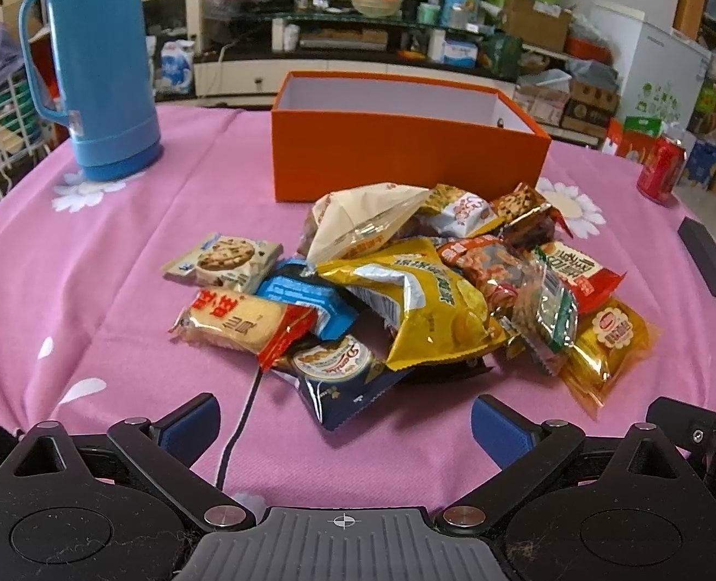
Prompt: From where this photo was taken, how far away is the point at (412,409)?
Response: approx. 25.2 cm

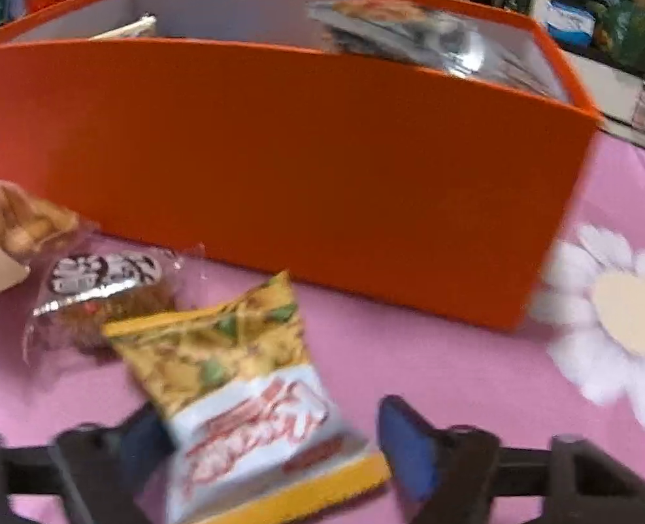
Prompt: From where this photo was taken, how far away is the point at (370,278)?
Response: approx. 19.6 cm

